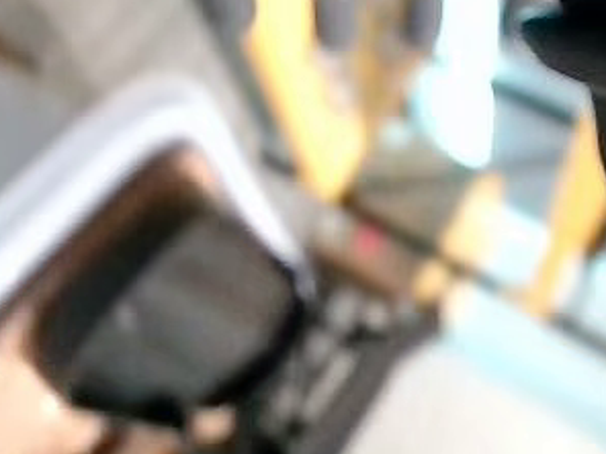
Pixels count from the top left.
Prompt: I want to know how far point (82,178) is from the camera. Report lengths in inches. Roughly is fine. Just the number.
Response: 12

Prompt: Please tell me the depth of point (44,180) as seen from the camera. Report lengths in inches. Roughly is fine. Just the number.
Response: 12

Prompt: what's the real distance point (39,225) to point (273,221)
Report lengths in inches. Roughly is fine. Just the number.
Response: 7

